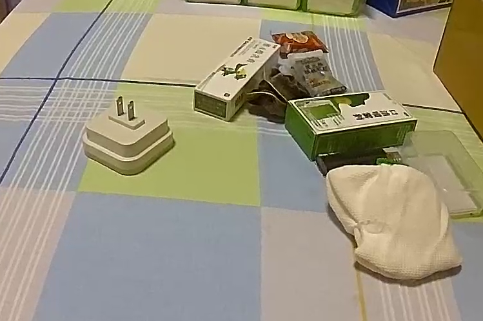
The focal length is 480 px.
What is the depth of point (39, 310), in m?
0.298
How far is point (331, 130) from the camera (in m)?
0.403
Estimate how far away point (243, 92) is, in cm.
45.5
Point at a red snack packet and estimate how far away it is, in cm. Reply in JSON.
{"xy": [291, 40], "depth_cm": 53.6}
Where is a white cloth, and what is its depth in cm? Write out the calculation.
Pixel: (395, 215)
Endpoints: (374, 165), (413, 280)
Apparent size = √((413 − 374)² + (280 − 165)²) = 121 px
Physical size ≈ 8.8 cm
Distance = focal length × physical size / apparent size = 480 × 8.8 / 121 = 34.9 cm
